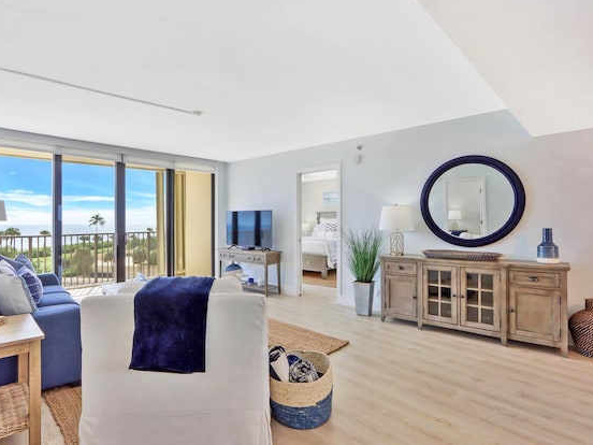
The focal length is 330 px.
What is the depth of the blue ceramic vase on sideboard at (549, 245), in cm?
307.0
